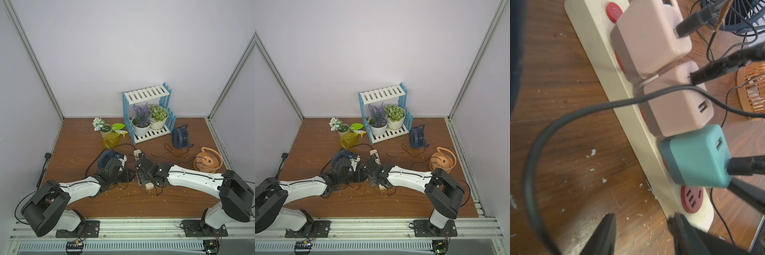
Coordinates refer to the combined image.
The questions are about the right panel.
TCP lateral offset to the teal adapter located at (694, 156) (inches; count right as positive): +1.6
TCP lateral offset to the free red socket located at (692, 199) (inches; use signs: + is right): +2.0
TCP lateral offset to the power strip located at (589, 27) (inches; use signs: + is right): -1.8
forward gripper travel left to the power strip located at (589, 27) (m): 0.093
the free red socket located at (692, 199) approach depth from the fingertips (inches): 1.9
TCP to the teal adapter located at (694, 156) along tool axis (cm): 4.0
